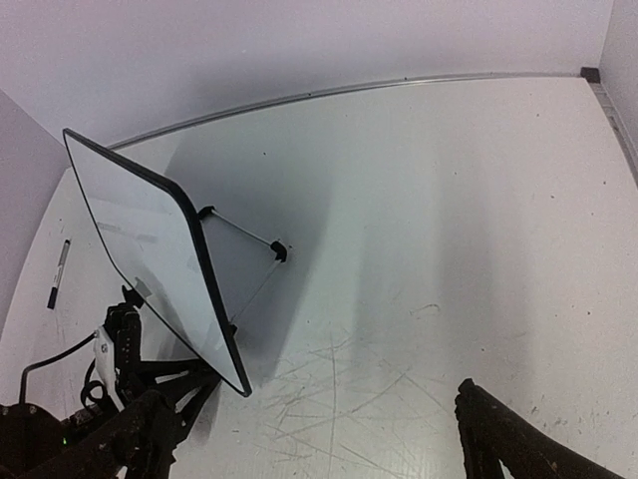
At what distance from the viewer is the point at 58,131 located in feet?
2.222

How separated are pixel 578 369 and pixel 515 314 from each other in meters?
0.080

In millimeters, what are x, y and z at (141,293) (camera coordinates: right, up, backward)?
(-199, -61, -363)

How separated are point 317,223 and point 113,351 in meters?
0.246

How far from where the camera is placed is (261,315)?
350 millimetres

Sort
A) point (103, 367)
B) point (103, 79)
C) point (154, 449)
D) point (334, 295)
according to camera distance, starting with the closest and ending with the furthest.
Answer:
point (154, 449) < point (103, 367) < point (334, 295) < point (103, 79)

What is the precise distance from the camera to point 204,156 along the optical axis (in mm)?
512

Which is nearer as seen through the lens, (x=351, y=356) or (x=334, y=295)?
(x=351, y=356)

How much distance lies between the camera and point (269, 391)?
30.9 cm

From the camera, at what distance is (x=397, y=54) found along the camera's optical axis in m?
0.427

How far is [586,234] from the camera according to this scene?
26.6 centimetres

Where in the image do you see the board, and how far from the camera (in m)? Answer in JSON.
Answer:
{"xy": [159, 249], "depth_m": 0.232}

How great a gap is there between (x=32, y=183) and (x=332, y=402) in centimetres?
85.8

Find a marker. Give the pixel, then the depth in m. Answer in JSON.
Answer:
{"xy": [60, 272], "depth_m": 0.531}

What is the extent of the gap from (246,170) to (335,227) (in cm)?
16.8

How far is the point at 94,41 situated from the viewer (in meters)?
0.439

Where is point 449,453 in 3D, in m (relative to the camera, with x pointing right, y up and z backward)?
(0.113, -0.175, -0.231)

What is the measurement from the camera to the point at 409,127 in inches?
15.79

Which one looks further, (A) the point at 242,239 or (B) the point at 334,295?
(A) the point at 242,239
